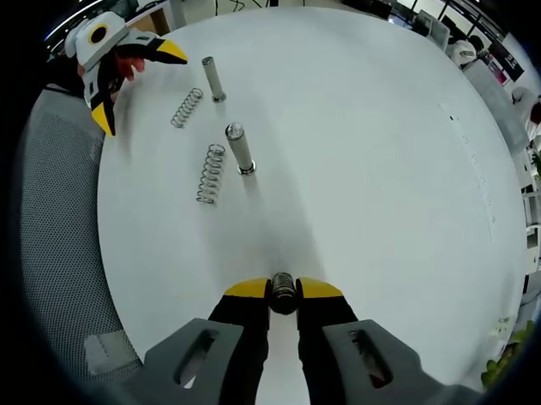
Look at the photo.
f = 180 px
**How far from the spot at (x=307, y=268) is the spring @ (x=284, y=294)?
(A) 0.9 in (B) 1.8 in**
(B) 1.8 in

**Given the spring @ (x=284, y=294) and the spot at (x=380, y=119), return the one farther from the camera.
(A) the spring @ (x=284, y=294) (B) the spot at (x=380, y=119)**
(B) the spot at (x=380, y=119)

**i need the depth for the spot at (x=307, y=268)
(A) 5.4 in (B) 7.6 in (C) 10.8 in**
(A) 5.4 in

**closer to camera: the spot at (x=125, y=147) or the spot at (x=296, y=223)?
(A) the spot at (x=125, y=147) (B) the spot at (x=296, y=223)**
(B) the spot at (x=296, y=223)

**What distance separates the spot at (x=125, y=147) from the spot at (x=380, y=119)?
(A) 64.2 in (B) 12.7 in (C) 21.8 in (D) 37.4 in**
(B) 12.7 in

**What is the distance between the camera and the spot at (x=275, y=164)?
(A) 2.3 in (B) 3.8 in (C) 6.3 in**
(C) 6.3 in

**For this image, determine the depth of the spot at (x=240, y=181).
(A) 2.8 in (B) 13.5 in (C) 6.1 in**
(C) 6.1 in

